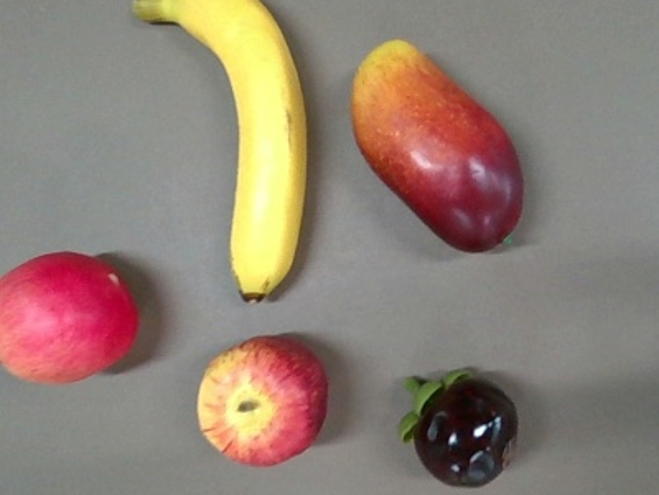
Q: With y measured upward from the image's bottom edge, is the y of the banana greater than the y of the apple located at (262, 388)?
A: Yes.
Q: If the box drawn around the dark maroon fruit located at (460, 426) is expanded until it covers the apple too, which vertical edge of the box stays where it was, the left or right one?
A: Right.
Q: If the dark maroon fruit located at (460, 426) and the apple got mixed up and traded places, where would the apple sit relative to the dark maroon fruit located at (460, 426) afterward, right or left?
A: Right.
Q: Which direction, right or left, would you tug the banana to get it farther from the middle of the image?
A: Left.
